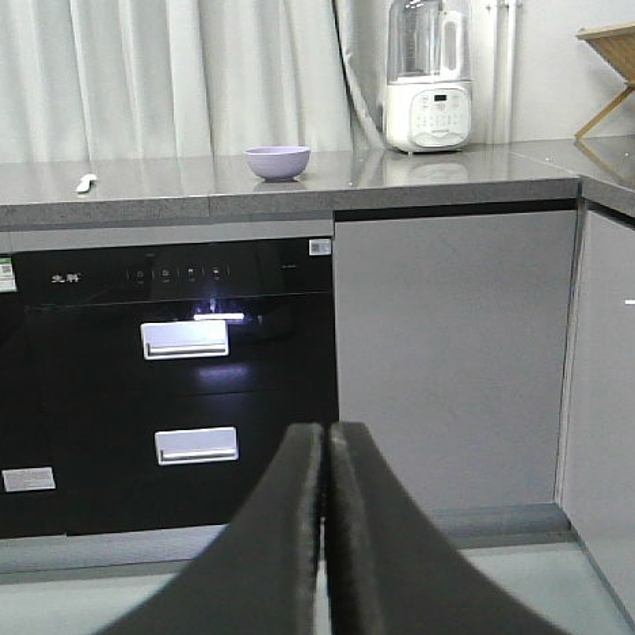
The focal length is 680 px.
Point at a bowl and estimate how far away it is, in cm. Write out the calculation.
Location: (276, 163)
Opposite edges: (248, 162), (307, 162)
Apparent size = 307 - 248 = 59 px
Real size ≈ 11.3 cm
Distance = focal length · real size / apparent size = 680 · 11.3 / 59 = 130.2 cm
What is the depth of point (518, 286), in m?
1.315
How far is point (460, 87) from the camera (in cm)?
160.7
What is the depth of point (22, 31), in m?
1.712
